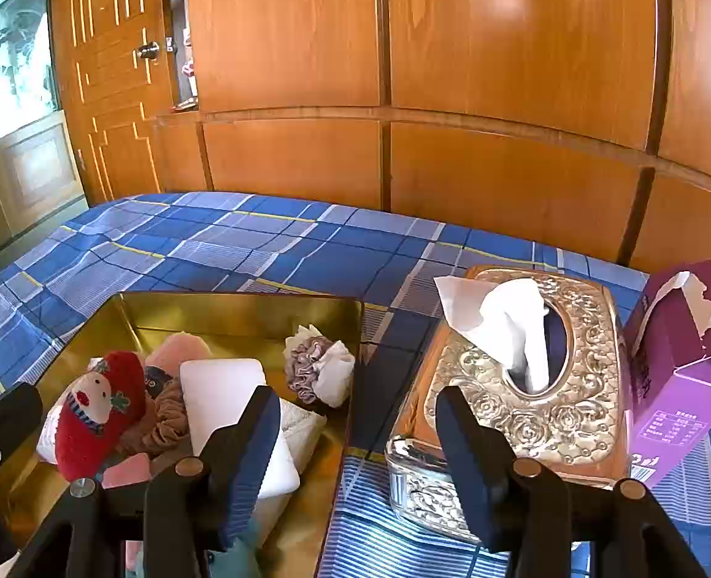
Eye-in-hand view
From the viewpoint of this photo, the spot at pixel (418, 532) is 19.4 cm away.
From the viewpoint of this photo, the spot at pixel (635, 250) is 43.1 cm away.
From the viewpoint of this photo, the spot at pixel (591, 504) is 6.1 cm away.
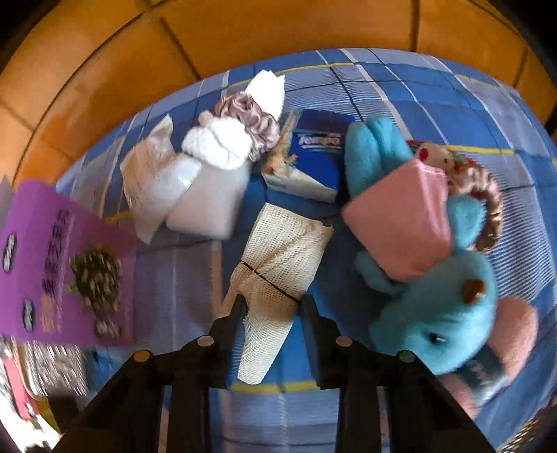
From the viewpoint of this photo, the spot at pixel (131, 260) is 16.0 cm away.
From the viewpoint of this photo, the spot at pixel (185, 212) is 14.9 cm away.
From the viewpoint of this photo, the spot at pixel (400, 183) is 9.0 cm away.
